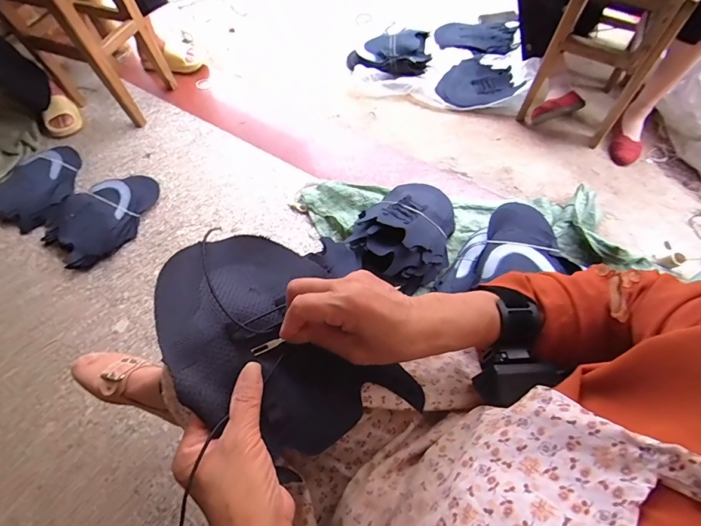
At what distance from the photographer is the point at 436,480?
0.279 m

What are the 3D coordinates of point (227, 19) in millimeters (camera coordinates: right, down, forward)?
(-518, -1027, 1574)

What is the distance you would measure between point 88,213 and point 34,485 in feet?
2.109

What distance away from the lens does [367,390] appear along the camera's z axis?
0.327m

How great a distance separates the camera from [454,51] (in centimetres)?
148.7

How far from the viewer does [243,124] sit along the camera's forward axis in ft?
4.218

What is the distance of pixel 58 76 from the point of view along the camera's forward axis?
1.222 meters

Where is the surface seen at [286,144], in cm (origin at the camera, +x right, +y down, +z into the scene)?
(-20.9, -38.6, 121.5)

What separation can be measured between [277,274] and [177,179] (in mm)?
918

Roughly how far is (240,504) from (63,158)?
4.266ft

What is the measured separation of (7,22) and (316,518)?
1.477 meters

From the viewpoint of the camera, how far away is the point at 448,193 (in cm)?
104.2

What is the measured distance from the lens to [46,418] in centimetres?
82.2

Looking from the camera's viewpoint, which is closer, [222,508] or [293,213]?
[222,508]

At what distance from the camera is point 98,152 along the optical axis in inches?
47.12

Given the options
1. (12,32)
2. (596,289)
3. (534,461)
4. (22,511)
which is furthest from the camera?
(12,32)

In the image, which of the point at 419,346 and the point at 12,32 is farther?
the point at 12,32

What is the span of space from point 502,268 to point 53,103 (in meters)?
1.442

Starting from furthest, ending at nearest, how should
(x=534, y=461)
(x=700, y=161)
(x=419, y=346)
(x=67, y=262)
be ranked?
(x=700, y=161)
(x=67, y=262)
(x=419, y=346)
(x=534, y=461)

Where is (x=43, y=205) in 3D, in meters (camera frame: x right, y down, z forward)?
(-0.870, -0.163, 1.056)

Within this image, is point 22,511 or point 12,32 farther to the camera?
point 12,32

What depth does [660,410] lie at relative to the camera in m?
0.218

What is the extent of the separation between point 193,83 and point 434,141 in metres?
0.889
